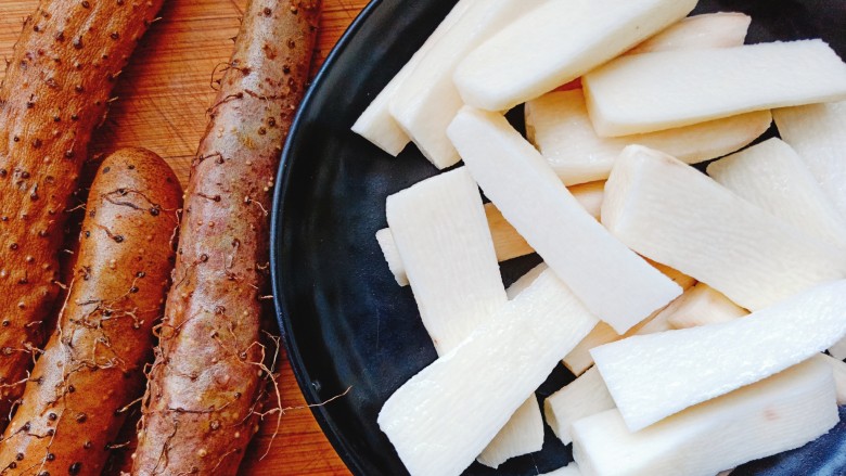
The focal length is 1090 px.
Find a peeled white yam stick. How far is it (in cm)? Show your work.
Location: (457, 280)
Opposite edges: (424, 180), (517, 453)
Span in pixels = √((517 - 424)² + (453 - 180)²) = 288 px
Actual span ≈ 8.2 cm
Depth = focal length × actual span / span in pixels = 1090 × 8.2 / 288 = 31.0 cm
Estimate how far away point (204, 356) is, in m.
0.318
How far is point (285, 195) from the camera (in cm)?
31.7
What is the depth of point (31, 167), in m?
0.334
